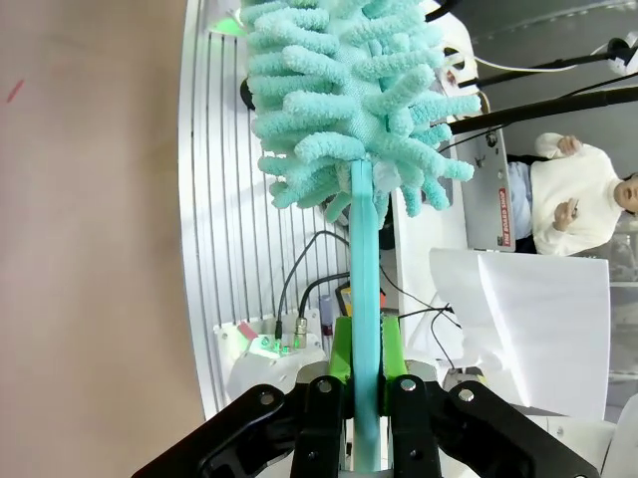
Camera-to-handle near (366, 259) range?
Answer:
126 mm
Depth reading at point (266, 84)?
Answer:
121 mm
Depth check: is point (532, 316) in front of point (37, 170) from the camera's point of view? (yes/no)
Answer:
no
